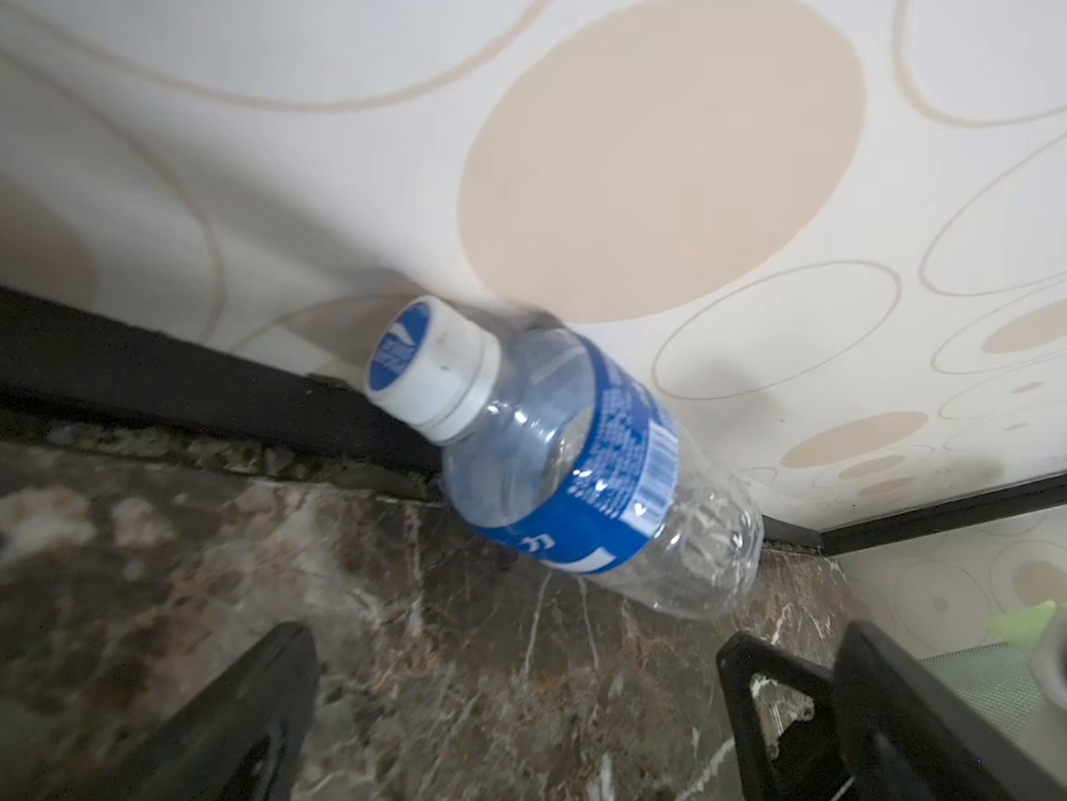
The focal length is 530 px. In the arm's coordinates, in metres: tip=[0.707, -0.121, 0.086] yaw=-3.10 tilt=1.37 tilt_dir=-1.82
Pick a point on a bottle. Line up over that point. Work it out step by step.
Bottle: at (575, 472)
Spot straight below the gripper: (350, 705)
Error right in the image: about 0.016 m
Error up in the image: about 0.045 m
Image right, in the arm's axes = (cos(yaw), sin(yaw)) = (cos(-3.10), sin(-3.10)) = (-0.999, -0.042)
Image up, in the arm's axes = (-sin(yaw), cos(yaw)) = (0.042, -0.999)
Move = error right * image right + error up * image up = 0.016 * (-0.999, -0.042) + 0.045 * (0.042, -0.999) = (-0.014, -0.046) m
New position = tip + move = (0.707, -0.121) + (-0.014, -0.046) = (0.693, -0.167) m
Length of the move = sqrt((-0.014)^2 + (-0.046)^2) = 0.048 m
Lined up before moving (within 0.02 m)? 0.048 >= 0.02, so no
